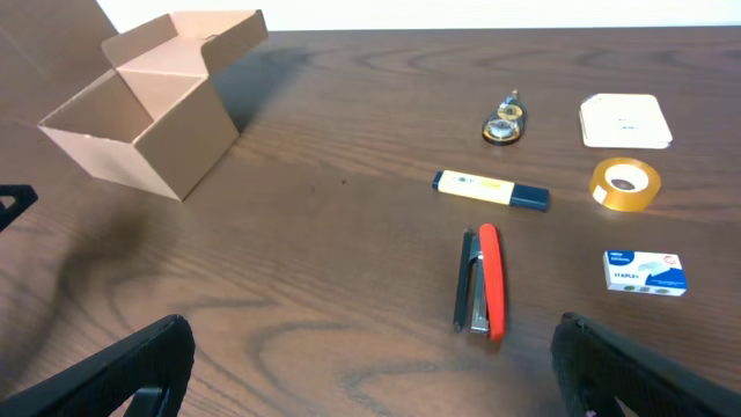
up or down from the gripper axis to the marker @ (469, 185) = down
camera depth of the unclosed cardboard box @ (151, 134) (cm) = 42.5
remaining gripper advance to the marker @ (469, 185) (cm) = 29.6
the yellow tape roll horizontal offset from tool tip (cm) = 24.7 right
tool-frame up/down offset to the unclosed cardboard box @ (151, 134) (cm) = 3.1 down
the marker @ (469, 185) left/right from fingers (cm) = 10.5 right
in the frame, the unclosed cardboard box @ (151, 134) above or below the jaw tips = above
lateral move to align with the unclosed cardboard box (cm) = 24.9 left
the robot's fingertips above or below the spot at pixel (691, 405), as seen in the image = above
